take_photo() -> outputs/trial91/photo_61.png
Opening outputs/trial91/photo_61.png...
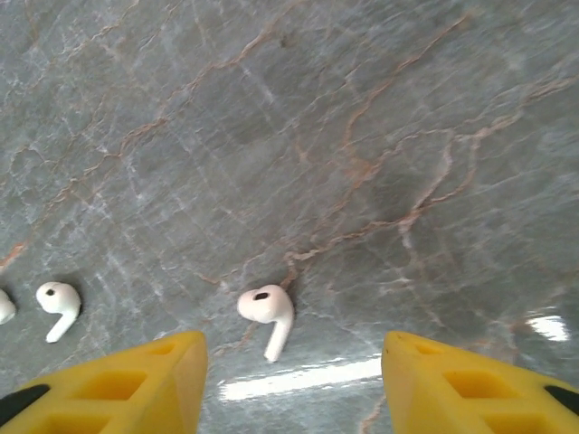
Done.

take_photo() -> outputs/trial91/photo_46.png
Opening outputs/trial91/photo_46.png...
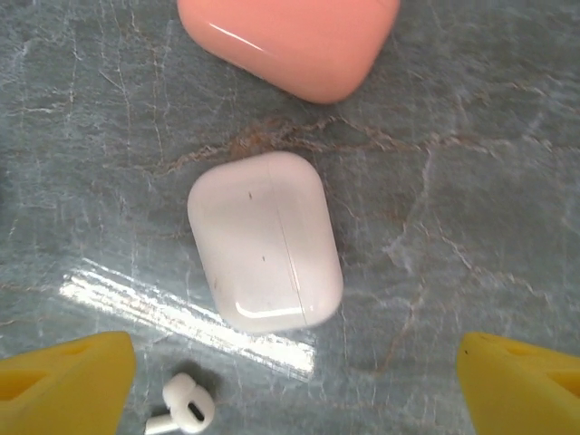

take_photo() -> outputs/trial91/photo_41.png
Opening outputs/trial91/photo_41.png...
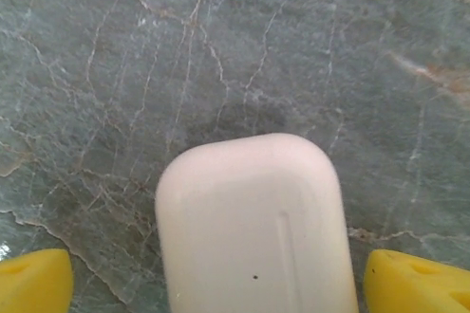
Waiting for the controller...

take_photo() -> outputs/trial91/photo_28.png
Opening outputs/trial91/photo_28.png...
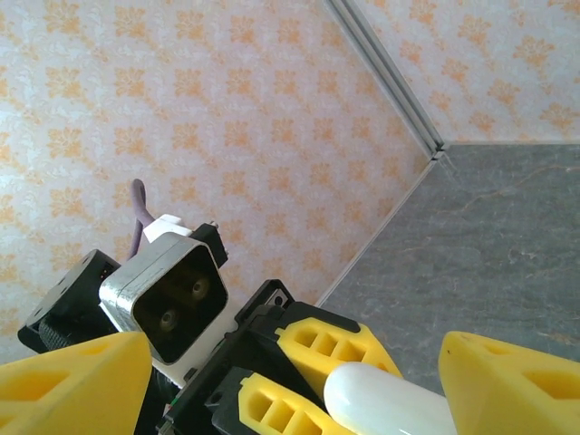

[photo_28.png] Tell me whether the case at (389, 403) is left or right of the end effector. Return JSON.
{"estimate": "right"}
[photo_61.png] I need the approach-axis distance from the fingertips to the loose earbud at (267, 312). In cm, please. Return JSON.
{"estimate_cm": 3.9}
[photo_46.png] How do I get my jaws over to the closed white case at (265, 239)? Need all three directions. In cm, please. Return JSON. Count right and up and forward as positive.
{"right_cm": -0.9, "up_cm": 1.8, "forward_cm": 2.6}
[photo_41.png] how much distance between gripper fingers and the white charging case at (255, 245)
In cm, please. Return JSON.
{"estimate_cm": 1.6}
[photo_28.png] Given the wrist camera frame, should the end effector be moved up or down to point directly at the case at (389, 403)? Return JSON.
{"estimate": "down"}
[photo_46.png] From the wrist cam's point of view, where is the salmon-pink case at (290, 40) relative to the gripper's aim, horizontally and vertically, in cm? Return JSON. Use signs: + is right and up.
{"right_cm": -0.1, "up_cm": 7.3}
